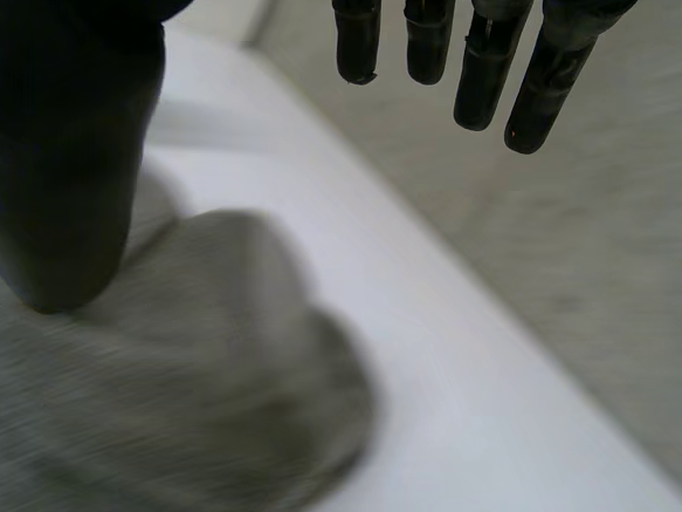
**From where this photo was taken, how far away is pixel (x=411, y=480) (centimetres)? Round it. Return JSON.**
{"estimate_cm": 37}

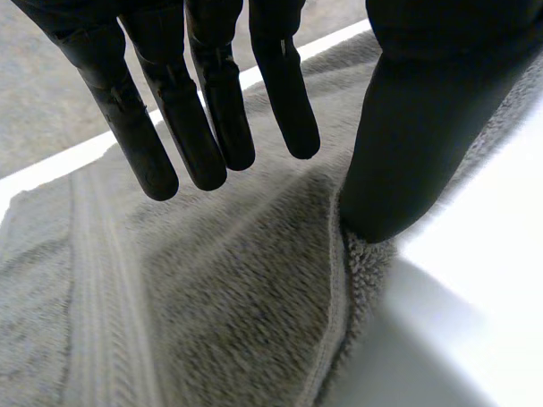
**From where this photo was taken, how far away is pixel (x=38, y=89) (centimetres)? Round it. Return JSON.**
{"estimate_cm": 58}

